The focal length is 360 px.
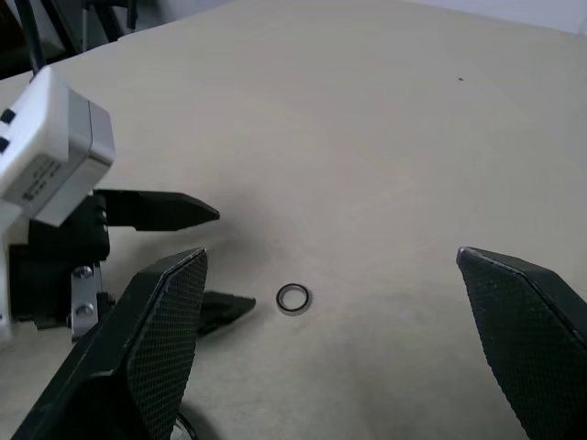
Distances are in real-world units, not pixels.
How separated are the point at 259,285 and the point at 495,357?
0.490 ft

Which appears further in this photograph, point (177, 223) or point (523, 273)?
point (177, 223)

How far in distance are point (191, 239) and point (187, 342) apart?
16.9cm

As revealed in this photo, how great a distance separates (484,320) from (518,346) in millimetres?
14

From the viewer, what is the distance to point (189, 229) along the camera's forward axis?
25.3 centimetres

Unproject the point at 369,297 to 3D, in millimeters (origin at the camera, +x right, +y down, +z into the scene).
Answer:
(45, 43, 204)

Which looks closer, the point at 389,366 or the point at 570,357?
the point at 570,357

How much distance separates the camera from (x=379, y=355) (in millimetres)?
179

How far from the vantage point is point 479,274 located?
0.293 ft

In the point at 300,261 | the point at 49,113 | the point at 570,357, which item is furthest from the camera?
the point at 300,261

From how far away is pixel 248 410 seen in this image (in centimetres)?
16.9

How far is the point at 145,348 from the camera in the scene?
62 millimetres

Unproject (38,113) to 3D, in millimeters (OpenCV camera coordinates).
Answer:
(-78, -34, 112)

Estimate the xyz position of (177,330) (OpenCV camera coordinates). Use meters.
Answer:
(-0.024, 0.023, 0.077)

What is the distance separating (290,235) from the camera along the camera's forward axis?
242 millimetres

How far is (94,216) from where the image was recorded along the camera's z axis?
17.0 centimetres

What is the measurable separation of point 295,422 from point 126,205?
0.15 metres

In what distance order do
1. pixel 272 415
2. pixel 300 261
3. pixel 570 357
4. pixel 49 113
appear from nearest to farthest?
pixel 570 357
pixel 49 113
pixel 272 415
pixel 300 261

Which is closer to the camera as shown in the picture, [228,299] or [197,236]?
[228,299]

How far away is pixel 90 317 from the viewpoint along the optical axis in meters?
0.14

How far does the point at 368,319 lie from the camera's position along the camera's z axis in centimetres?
19.5
